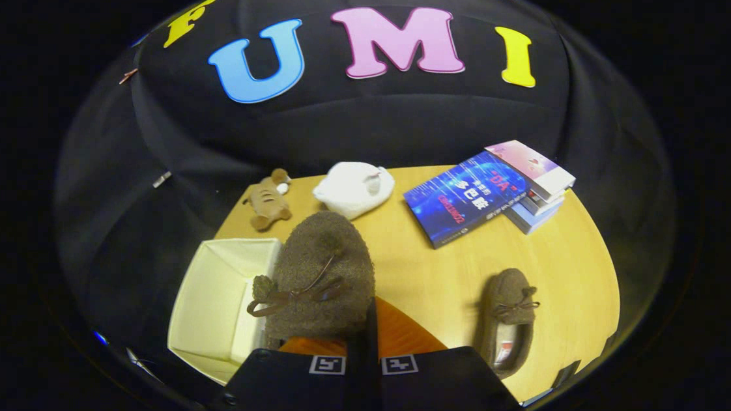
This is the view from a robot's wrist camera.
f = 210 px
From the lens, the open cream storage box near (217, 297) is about 317 mm away.
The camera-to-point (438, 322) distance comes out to 294 mm.
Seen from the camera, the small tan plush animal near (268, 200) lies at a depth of 571 mm.
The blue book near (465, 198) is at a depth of 426 mm.
